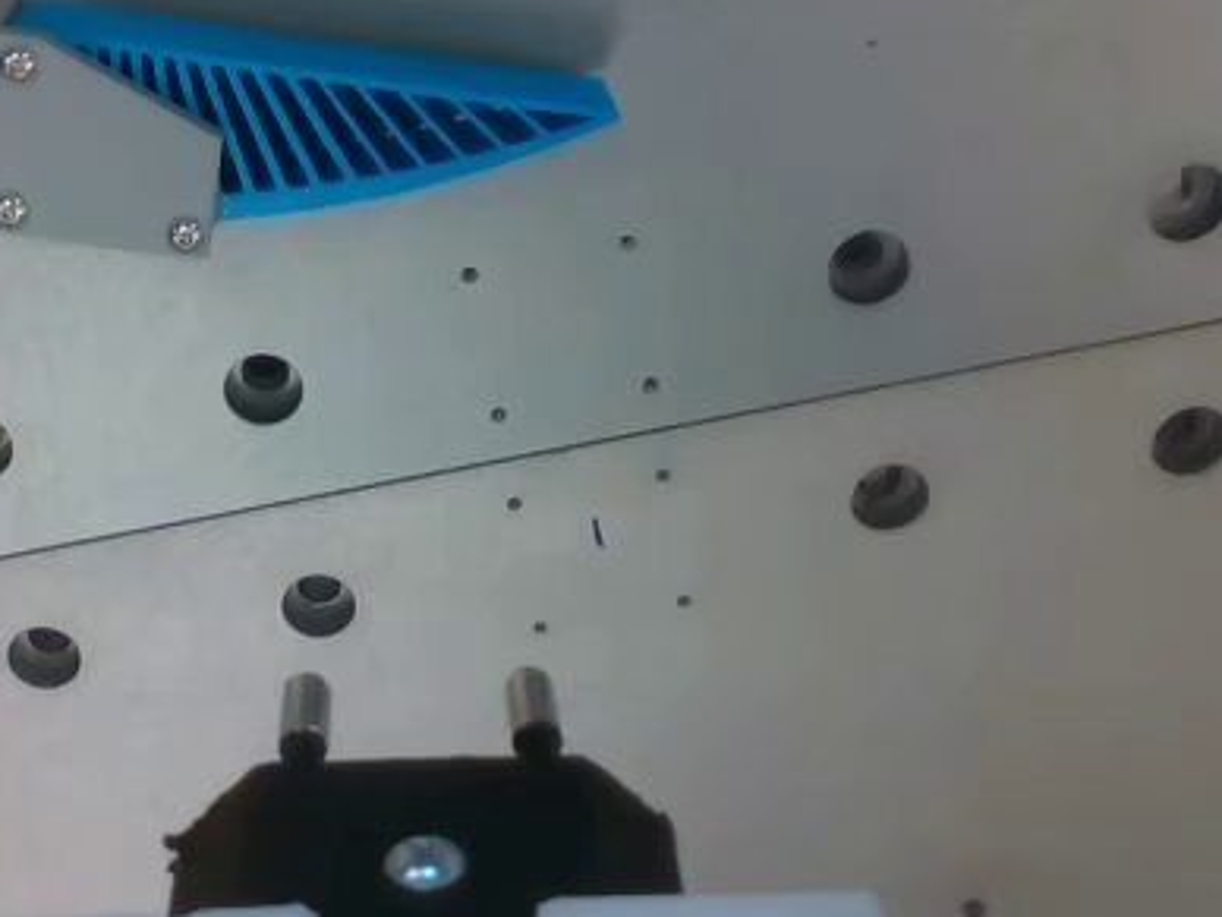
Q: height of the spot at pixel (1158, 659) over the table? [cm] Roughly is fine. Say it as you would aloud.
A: Zero centimetres.
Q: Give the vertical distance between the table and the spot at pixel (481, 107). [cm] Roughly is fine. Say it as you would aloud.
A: Three centimetres.
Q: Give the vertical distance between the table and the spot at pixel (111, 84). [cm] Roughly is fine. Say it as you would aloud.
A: Four centimetres.
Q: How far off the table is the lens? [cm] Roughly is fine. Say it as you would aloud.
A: Forty centimetres.
